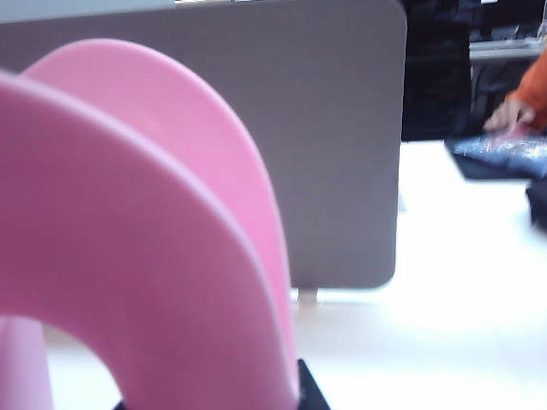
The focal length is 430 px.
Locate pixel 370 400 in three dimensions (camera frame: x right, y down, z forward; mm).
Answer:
(87, 177, 387)

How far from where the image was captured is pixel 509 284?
21.01 inches

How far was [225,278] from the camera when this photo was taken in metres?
0.073

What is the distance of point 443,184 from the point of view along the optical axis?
2.842 feet

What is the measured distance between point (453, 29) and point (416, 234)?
224.6 cm

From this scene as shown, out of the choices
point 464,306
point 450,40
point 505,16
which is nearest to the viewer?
point 464,306

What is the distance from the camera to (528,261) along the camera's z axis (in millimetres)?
578

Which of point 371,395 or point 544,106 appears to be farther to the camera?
point 544,106

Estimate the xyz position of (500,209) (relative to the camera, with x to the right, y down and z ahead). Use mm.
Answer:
(384, 8, 733)

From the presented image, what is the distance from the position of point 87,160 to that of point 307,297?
486 millimetres

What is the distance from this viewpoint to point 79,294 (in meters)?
0.072

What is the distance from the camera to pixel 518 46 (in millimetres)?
3274

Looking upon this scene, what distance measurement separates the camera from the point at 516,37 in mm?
3454

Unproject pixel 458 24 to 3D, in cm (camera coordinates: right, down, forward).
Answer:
(105.6, -103.1, 247.8)

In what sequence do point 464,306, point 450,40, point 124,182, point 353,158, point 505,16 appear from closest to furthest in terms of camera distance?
point 124,182, point 353,158, point 464,306, point 450,40, point 505,16

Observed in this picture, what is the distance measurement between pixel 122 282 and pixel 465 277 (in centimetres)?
56.1

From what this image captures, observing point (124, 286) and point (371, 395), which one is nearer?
point (124, 286)

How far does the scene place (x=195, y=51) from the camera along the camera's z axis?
1.357 feet

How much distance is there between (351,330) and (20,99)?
462 millimetres

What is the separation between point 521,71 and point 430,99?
103.8 centimetres

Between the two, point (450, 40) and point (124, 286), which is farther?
point (450, 40)

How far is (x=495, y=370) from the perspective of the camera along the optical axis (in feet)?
1.331

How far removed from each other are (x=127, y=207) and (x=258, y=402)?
0.134 feet
